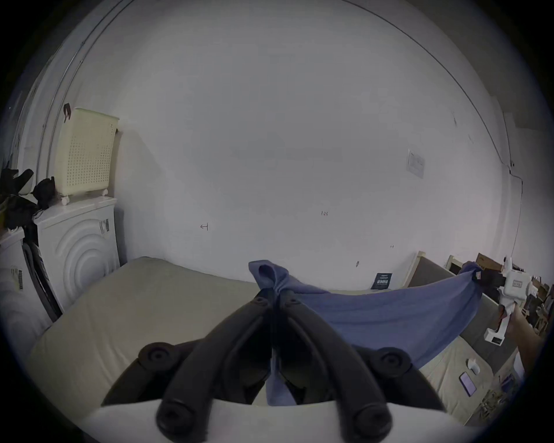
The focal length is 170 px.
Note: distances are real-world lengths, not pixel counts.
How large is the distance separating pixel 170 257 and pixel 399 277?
5.573 ft

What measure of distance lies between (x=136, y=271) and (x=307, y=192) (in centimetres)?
100.8

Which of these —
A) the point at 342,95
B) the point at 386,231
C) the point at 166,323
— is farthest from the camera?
the point at 386,231

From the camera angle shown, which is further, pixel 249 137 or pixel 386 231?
pixel 386 231

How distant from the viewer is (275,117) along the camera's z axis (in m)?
0.778

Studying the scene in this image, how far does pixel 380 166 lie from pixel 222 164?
930 millimetres

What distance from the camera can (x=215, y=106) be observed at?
73.5 centimetres

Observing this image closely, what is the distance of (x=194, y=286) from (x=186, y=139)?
0.782 m

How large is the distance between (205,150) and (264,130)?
1.088 ft

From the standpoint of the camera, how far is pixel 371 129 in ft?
2.672

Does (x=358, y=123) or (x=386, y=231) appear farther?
(x=386, y=231)

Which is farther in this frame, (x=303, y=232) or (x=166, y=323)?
(x=303, y=232)

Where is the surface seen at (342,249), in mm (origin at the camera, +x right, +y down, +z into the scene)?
(400, 172, 955)

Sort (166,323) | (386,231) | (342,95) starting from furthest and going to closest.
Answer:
1. (386,231)
2. (342,95)
3. (166,323)

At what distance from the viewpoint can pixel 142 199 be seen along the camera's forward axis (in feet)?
2.615

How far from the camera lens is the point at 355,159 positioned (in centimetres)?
84.9

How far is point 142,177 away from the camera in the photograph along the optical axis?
771mm

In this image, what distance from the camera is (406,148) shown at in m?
0.847

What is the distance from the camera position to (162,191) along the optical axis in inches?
31.60

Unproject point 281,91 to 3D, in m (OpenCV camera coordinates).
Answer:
(0.023, -0.732, 0.746)

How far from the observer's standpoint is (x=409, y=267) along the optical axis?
1044 millimetres

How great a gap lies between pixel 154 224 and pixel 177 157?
42.6 centimetres

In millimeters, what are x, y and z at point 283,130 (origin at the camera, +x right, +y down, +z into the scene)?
(34, -483, 796)
